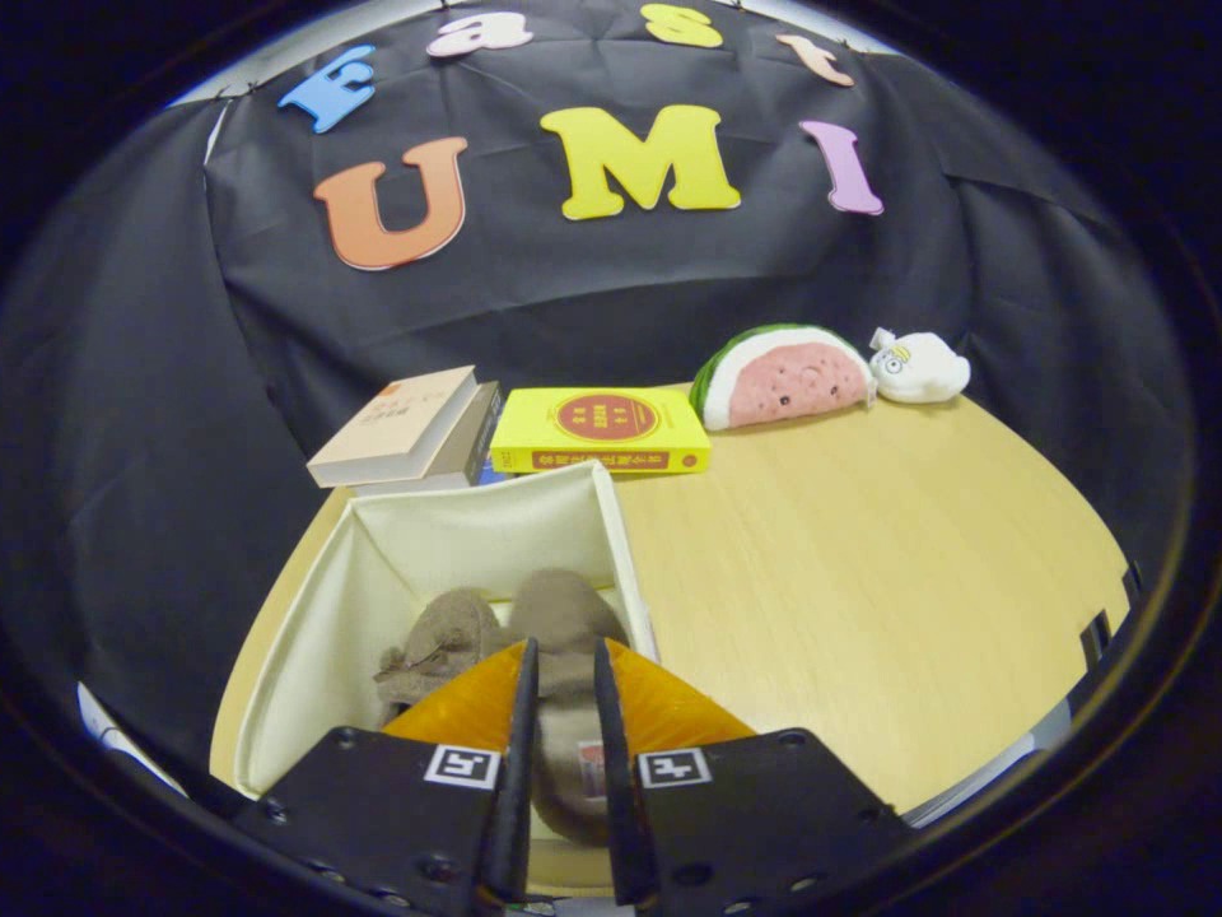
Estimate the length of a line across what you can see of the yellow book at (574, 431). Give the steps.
Physical span ≈ 26.0 cm
Edges: (495, 431), (704, 431)
Span in pixels = 704 − 495 = 209 px
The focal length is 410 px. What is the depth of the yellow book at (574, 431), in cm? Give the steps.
Depth = focal length × physical span / span in pixels = 410 × 26.0 / 209 = 51.0 cm
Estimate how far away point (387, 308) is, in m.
0.721
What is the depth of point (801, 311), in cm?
74.4
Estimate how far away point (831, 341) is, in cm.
49.5
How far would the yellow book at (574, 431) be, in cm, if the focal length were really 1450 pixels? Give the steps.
Depth = focal length × physical span / span in pixels = 1450 × 26.0 / 209 = 180.4 cm
